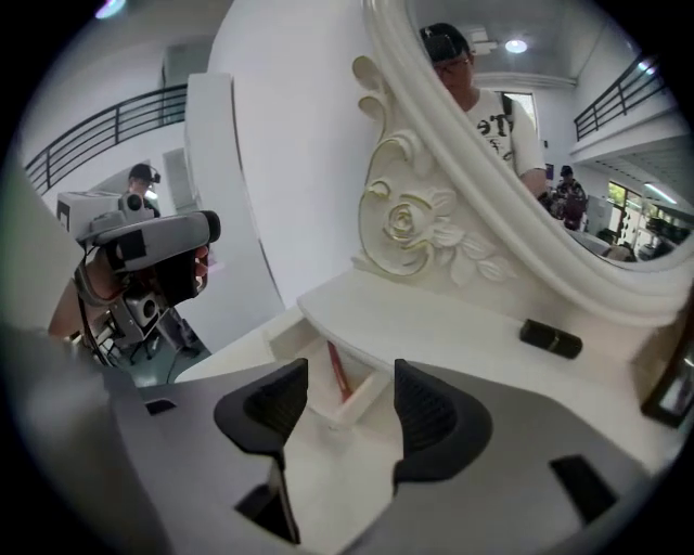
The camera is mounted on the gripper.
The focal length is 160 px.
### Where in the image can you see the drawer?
[290, 345]

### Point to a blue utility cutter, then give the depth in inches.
This photo doesn't show any blue utility cutter.

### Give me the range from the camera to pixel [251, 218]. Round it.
34 inches

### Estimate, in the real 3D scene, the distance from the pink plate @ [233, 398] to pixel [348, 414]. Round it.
I don't see any pink plate in this image.

